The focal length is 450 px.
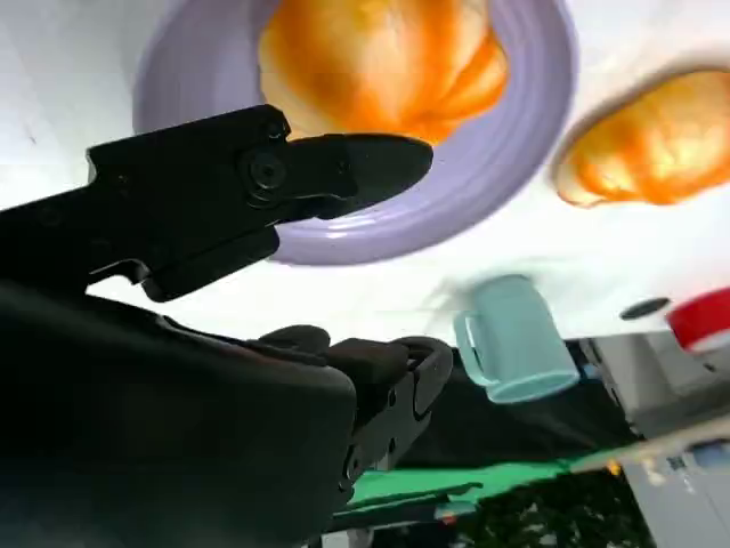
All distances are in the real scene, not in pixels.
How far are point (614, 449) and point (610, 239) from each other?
2.548ft

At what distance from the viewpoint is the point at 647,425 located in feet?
5.848

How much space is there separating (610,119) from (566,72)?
7.2cm

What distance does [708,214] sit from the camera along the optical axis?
37.3 cm

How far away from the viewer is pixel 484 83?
0.178 meters

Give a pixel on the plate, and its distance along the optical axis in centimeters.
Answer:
(456, 210), 27.9 centimeters

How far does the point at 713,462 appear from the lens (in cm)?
180.4

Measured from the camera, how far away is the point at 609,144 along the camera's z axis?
24.3cm

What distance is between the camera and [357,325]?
45.0cm

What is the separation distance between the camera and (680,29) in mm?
212

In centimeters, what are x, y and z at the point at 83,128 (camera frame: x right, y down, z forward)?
(-12.7, -6.8, 20.0)

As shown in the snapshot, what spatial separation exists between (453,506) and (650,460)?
1.427m

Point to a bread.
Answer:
(382, 51)

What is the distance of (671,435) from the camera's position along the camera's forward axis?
163.7cm

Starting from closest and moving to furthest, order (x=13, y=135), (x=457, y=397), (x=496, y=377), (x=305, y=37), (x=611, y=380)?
1. (x=305, y=37)
2. (x=13, y=135)
3. (x=496, y=377)
4. (x=457, y=397)
5. (x=611, y=380)

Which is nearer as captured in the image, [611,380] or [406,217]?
[406,217]

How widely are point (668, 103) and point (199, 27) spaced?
8.88 inches

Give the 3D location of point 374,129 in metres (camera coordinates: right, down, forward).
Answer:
(0.003, -0.057, 0.171)

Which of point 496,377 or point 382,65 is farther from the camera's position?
point 496,377
